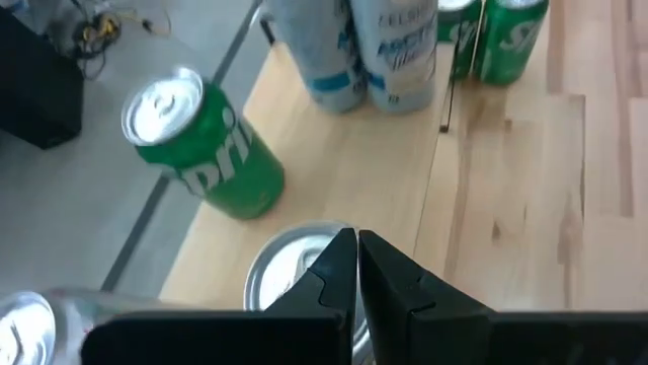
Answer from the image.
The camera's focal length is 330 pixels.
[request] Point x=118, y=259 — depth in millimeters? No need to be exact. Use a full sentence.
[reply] Looking through the camera, point x=118, y=259 is about 1490mm away.
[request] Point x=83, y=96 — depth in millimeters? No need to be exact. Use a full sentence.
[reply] Looking through the camera, point x=83, y=96 is about 2049mm away.
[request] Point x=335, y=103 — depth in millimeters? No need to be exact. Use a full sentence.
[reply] Looking through the camera, point x=335, y=103 is about 292mm away.
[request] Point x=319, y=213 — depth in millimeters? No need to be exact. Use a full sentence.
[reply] Looking through the camera, point x=319, y=213 is about 269mm away.
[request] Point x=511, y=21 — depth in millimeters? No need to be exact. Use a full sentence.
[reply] Looking through the camera, point x=511, y=21 is about 349mm away.
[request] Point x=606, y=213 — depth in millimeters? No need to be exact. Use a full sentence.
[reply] Looking through the camera, point x=606, y=213 is about 344mm away.
